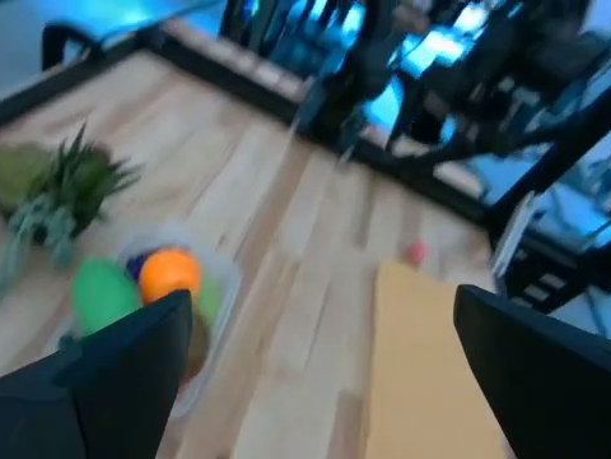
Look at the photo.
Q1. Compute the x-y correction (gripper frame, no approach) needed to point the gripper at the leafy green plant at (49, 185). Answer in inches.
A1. Aligning the claw with the leafy green plant at (49, 185) in the tool frame takes 8.9 in left and 1.2 in down.

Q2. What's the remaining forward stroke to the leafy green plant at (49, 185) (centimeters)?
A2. Looks like 26.8 cm.

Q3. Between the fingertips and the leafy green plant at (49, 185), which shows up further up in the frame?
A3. The leafy green plant at (49, 185) is further up in the frame.

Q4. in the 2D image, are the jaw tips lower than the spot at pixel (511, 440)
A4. No.

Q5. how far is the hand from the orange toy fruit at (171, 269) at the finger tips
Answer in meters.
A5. About 0.265 m from the orange toy fruit at (171, 269).

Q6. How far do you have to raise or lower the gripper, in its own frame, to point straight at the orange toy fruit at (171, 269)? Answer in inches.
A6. The TCP, moving up or down in the gripper's own frame to center on the orange toy fruit at (171, 269), needs to go 3.7 in down.

